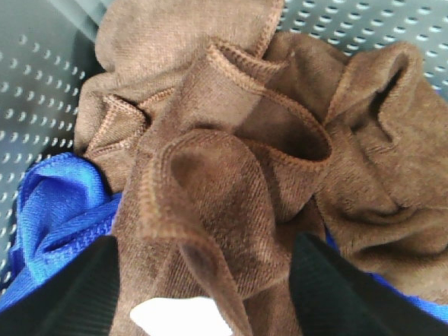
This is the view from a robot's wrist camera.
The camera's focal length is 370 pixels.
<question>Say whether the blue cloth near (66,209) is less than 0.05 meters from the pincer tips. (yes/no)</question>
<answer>no</answer>
